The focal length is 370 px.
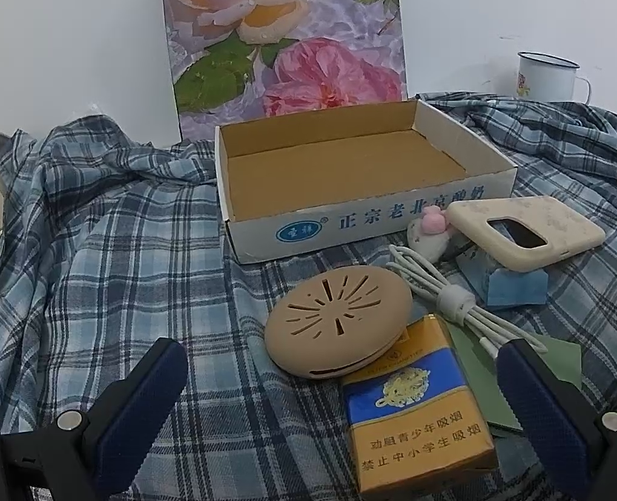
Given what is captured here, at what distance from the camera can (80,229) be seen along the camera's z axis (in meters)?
0.299

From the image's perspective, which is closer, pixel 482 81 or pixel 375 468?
pixel 375 468

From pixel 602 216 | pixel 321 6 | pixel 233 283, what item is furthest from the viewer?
pixel 321 6

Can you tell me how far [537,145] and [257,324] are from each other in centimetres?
36.6

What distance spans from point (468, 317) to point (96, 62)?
50.4 centimetres

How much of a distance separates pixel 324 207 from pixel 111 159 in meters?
0.273

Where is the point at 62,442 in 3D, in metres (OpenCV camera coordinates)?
(-0.052, 0.040, 0.057)

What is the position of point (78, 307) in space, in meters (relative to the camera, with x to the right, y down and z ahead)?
(-0.172, 0.043, 0.237)

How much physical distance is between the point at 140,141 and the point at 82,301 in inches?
11.66

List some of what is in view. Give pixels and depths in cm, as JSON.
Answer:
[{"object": "little pink toy", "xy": [430, 231], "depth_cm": 23.3}, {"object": "open cardboard box", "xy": [362, 199], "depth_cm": 24.6}, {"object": "round tan case", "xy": [337, 322], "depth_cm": 18.1}, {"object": "blue checked cloth", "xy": [113, 273], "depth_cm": 26.2}]

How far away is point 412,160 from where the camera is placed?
0.362 m

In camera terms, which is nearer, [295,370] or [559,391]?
[559,391]

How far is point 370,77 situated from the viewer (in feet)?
1.402

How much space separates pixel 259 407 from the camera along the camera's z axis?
17.8cm

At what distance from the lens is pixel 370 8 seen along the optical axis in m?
0.387

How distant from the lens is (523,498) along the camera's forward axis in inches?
4.32

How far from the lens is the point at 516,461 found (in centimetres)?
13.2

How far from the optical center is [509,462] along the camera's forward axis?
133mm
